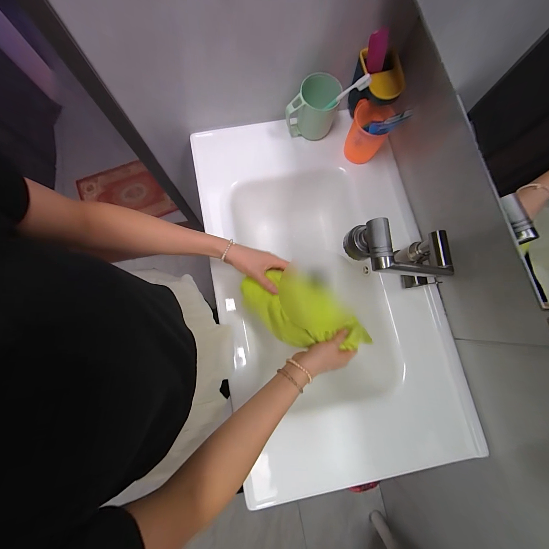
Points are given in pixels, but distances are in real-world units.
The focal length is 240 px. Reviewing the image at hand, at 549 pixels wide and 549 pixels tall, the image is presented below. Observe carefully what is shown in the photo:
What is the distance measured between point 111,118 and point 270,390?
60.2cm

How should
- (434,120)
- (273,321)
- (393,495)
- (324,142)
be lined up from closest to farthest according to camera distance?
(273,321) → (434,120) → (324,142) → (393,495)

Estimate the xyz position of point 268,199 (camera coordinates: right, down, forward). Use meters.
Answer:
(-0.015, -0.192, 0.617)

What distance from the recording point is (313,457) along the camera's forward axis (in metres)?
0.502

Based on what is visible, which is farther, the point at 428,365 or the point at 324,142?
the point at 324,142

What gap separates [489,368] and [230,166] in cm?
70.8

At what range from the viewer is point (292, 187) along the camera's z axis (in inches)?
24.52

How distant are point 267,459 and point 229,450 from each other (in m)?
0.260

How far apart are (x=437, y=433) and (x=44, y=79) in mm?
2357

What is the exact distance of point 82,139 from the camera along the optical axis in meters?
1.654

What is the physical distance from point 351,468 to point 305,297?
0.366 meters

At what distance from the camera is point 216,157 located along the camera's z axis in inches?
23.90

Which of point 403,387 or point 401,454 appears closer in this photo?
point 401,454

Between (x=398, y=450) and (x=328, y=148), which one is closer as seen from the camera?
(x=398, y=450)

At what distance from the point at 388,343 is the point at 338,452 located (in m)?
0.258

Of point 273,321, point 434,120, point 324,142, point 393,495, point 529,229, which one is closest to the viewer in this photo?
point 529,229

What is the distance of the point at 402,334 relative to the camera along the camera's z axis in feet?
1.847

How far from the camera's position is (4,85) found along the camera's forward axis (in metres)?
1.055

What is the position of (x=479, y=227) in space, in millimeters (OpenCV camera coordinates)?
(391, -90, 462)

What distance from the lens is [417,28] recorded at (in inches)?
18.50

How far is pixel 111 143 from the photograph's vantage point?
5.757 feet

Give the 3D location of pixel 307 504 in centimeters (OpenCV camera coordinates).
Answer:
(17.7, 121.7, 128.4)

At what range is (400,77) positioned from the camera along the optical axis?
1.511 feet
